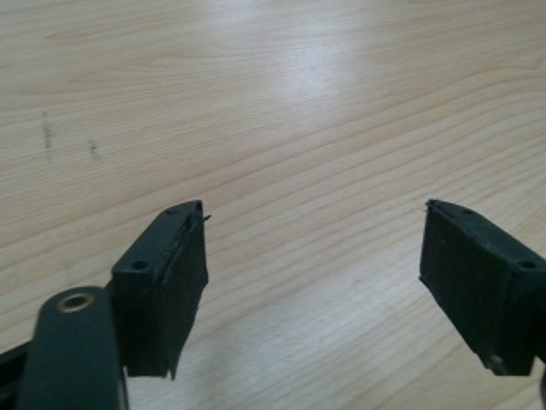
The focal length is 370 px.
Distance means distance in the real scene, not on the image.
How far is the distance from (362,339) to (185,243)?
3.41 inches

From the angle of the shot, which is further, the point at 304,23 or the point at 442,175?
the point at 304,23

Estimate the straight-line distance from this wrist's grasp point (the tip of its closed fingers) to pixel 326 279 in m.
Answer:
0.047

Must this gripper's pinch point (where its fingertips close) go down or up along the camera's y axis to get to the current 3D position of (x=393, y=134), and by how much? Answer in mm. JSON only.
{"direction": "up", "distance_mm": 47}

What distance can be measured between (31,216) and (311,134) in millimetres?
141

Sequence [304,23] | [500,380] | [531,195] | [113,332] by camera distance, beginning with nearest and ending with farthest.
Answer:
1. [113,332]
2. [500,380]
3. [531,195]
4. [304,23]

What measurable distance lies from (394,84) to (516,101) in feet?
0.248

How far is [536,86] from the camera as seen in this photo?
239 mm

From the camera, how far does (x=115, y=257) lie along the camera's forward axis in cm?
15.5

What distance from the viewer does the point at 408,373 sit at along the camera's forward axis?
132mm

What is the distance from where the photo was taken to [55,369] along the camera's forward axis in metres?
0.053

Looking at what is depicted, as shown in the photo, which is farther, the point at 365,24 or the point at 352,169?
the point at 365,24

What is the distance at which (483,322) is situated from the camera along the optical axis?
2.98 inches

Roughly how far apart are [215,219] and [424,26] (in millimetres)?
229

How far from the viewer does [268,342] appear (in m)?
0.136

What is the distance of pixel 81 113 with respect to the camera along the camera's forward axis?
20.5cm

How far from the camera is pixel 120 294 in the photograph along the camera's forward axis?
0.069m

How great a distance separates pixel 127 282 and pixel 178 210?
0.092 feet

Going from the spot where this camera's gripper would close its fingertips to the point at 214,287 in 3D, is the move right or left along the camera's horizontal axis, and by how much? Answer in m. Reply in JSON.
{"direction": "left", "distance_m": 0.034}

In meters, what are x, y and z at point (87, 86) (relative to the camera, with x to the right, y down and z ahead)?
(-0.110, -0.070, 0.220)

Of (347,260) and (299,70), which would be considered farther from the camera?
(299,70)

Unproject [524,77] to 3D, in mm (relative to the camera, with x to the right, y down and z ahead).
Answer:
(169, -85, 245)

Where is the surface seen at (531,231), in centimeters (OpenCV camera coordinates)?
(12.0, 1.2, 17.0)

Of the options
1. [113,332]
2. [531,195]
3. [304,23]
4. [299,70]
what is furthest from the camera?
[304,23]

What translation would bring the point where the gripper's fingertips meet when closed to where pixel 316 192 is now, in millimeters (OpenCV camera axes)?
(10, -14, 66)

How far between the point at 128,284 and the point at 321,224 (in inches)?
4.39

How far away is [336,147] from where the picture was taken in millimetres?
198
